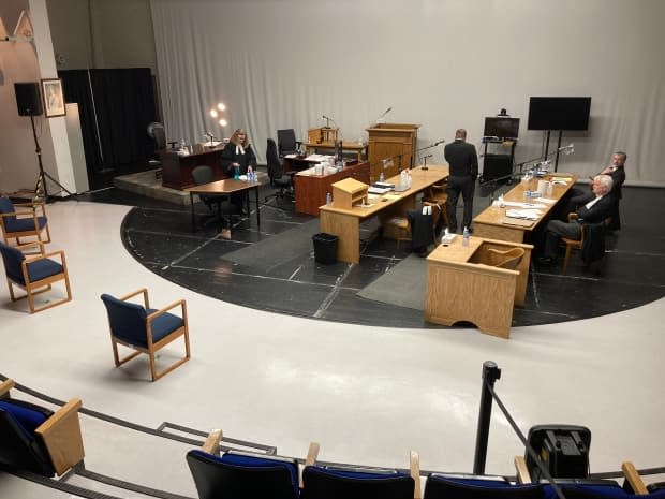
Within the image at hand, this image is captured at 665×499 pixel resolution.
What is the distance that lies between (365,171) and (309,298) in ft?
16.6

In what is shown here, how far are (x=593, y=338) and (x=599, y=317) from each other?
55 centimetres

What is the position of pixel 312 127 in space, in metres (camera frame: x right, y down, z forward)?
(-0.52, -3.19, 14.02)

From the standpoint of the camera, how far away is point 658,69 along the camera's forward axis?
10.7 meters

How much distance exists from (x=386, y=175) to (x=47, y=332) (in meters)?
8.18

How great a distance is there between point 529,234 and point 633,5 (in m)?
6.55

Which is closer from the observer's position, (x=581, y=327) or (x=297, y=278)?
(x=581, y=327)

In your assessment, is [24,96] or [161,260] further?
[24,96]

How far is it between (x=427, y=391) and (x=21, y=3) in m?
10.2

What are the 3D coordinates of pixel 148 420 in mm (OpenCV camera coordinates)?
(-1424, 1320, 4160)

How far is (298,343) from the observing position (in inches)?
207

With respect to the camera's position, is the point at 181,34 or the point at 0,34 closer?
the point at 0,34

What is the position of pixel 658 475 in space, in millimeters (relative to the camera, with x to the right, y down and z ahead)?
(2130, 1481, 3516)

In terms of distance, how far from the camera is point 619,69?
10.9m

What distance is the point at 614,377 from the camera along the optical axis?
4703 millimetres

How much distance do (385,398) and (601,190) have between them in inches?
168

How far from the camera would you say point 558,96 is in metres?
11.4

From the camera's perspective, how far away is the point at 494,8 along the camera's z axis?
11.4 meters

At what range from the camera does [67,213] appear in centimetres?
1010

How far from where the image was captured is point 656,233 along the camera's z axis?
8.56 m

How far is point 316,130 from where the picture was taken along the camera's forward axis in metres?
13.1

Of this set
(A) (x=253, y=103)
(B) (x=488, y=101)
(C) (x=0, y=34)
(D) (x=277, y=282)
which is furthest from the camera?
(A) (x=253, y=103)

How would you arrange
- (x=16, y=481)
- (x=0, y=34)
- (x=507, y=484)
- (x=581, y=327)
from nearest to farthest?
(x=507, y=484) < (x=16, y=481) < (x=581, y=327) < (x=0, y=34)
